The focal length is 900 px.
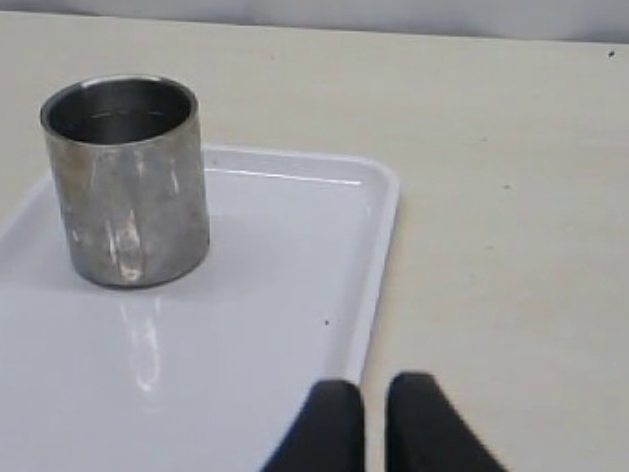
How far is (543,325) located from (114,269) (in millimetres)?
201

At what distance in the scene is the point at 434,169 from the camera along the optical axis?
52.6cm

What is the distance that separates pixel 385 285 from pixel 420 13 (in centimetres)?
34.2

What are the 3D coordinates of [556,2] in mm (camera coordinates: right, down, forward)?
(183, -176, 681)

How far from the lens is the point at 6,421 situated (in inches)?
14.36

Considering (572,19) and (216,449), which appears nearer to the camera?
(216,449)

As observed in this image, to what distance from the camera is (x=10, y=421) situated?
365 millimetres

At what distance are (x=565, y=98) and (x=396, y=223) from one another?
0.20 m

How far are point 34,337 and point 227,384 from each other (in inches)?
3.65

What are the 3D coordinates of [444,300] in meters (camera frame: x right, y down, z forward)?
(0.061, 0.030, 0.425)

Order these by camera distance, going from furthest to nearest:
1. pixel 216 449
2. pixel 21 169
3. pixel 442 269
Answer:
1. pixel 21 169
2. pixel 442 269
3. pixel 216 449

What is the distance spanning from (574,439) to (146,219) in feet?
0.69

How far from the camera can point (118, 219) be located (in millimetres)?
414

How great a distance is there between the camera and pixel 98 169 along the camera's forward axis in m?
0.40

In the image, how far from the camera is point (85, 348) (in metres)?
0.40

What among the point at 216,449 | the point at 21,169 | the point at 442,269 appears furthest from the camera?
the point at 21,169

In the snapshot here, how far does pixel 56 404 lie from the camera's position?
1.221 ft

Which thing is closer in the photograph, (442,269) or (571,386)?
(571,386)

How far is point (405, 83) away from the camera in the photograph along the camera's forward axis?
62.5 cm

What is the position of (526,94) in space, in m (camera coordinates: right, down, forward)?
(0.144, -0.096, 0.609)

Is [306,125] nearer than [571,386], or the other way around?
[571,386]

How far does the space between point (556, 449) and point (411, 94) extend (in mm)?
315

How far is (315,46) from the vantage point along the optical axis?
67.6 centimetres
